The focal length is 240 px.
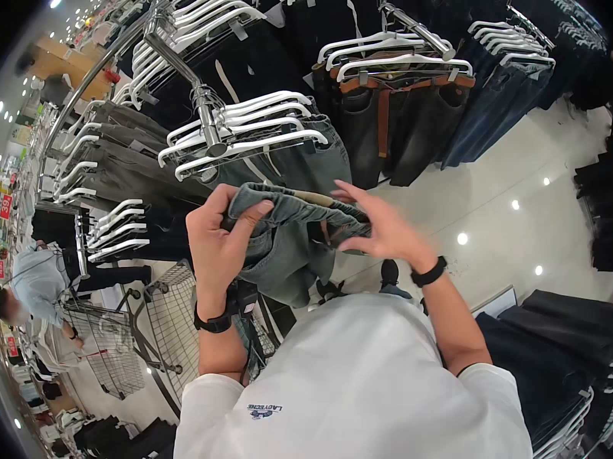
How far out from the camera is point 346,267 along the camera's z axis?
1460mm

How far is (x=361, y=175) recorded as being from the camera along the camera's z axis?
120.6cm

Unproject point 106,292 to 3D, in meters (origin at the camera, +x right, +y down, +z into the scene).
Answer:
(-2.442, 0.705, 2.009)

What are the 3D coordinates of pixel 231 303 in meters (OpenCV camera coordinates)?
(-0.106, 0.102, 0.307)

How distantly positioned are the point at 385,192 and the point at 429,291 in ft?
3.972

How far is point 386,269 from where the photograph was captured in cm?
140.5

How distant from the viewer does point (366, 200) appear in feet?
1.176

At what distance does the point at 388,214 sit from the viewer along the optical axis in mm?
344

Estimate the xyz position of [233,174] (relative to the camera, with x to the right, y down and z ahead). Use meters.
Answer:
(-0.230, -0.175, 0.703)

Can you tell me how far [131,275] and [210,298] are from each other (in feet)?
7.303

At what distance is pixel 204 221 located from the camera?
221 mm

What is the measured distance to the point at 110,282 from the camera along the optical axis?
1652 mm

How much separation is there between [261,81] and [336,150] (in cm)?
29.1

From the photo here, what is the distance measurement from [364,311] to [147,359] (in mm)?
2356

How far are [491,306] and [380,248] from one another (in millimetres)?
1483

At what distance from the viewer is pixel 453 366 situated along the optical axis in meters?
0.297

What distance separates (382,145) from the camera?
83.7cm
